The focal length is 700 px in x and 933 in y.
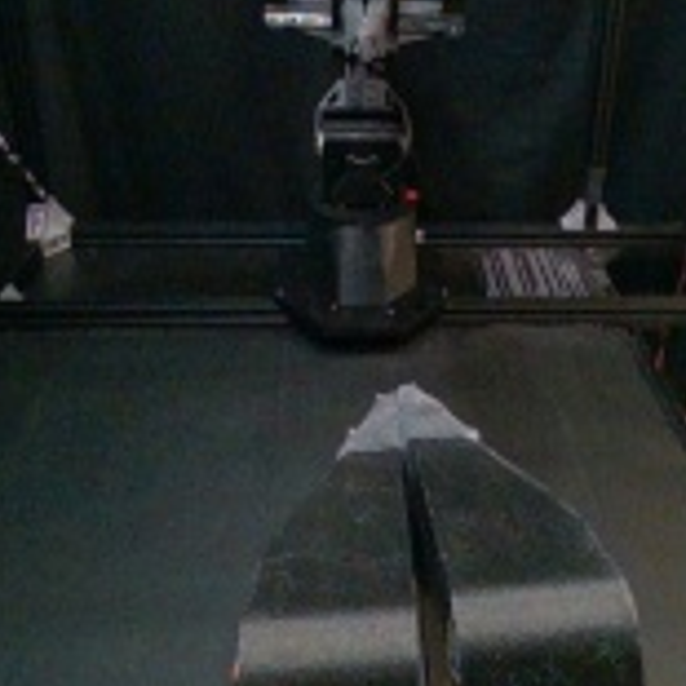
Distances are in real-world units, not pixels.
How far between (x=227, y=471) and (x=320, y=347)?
18.1 centimetres

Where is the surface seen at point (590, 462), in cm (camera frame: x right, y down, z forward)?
(23.0, 8.3, 63.4)

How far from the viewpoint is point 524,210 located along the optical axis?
0.95m

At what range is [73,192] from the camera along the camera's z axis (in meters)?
0.95

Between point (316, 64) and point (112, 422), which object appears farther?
point (316, 64)

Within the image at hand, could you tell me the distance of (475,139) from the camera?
3.017ft

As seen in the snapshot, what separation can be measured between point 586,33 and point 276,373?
0.52 meters

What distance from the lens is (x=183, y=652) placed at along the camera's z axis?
0.50m

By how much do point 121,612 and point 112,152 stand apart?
0.56 metres

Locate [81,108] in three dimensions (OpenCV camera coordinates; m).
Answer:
(-0.343, -0.232, 0.923)

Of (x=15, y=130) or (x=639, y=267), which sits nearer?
(x=15, y=130)

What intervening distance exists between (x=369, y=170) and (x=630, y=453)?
13.50 inches

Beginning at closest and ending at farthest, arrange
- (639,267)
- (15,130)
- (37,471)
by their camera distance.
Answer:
(37,471), (15,130), (639,267)

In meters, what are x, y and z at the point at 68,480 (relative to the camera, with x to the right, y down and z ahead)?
(-0.242, 0.091, 0.628)

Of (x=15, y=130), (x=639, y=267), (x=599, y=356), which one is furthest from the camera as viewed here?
(x=639, y=267)

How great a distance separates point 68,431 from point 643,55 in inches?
30.18

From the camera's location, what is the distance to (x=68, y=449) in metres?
0.66

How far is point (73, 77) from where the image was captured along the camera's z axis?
2.980 ft

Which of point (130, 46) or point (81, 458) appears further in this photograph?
point (130, 46)

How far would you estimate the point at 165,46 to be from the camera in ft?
2.92

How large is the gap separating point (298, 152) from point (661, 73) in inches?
19.21

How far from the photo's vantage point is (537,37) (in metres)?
0.87

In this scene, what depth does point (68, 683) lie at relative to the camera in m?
0.48
